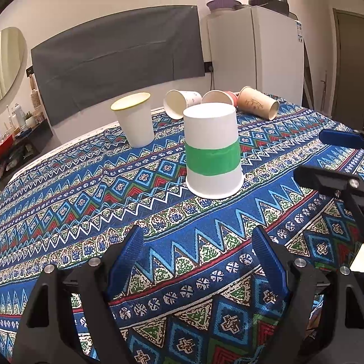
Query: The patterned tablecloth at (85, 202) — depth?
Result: 22.3 cm, roughly.
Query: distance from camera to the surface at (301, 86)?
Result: I'd estimate 85.2 cm.
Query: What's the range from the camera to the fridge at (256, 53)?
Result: Looks like 67.2 cm.
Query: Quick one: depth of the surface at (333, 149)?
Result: Looks like 22.9 cm.
